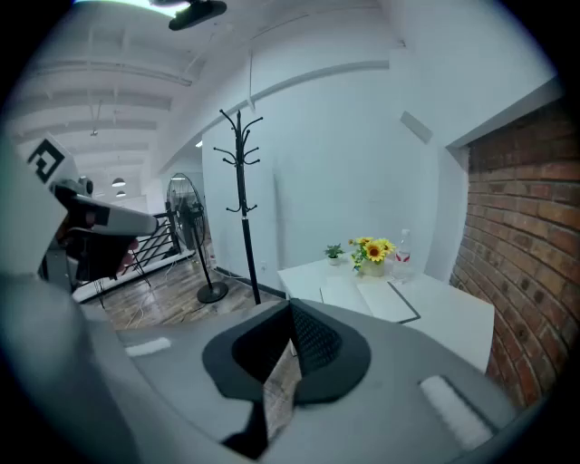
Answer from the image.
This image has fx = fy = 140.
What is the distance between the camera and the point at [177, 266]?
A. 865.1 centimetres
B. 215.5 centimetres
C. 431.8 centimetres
B
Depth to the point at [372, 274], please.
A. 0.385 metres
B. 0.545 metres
B
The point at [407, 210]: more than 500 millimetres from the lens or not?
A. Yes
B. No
A
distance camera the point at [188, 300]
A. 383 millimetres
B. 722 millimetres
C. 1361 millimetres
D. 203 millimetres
C
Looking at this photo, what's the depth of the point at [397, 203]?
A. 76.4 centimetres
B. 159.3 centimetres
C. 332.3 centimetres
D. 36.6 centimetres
A
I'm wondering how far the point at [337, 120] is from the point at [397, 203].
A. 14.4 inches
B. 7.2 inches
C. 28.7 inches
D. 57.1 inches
C
